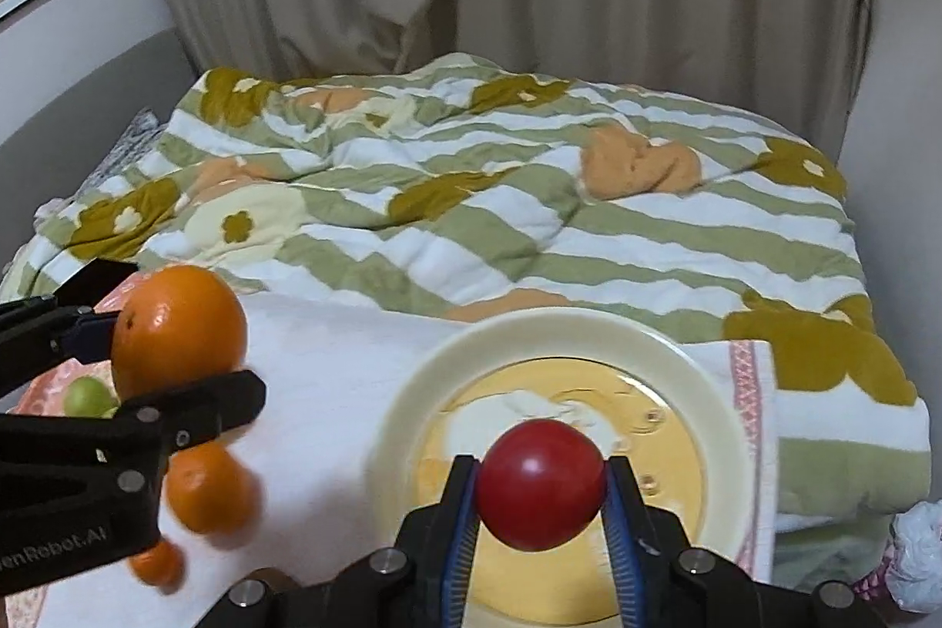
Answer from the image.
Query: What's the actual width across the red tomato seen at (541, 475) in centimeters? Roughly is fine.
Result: 3
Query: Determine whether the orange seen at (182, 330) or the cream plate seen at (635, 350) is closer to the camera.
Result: orange
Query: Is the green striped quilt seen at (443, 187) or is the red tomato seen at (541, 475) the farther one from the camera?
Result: green striped quilt
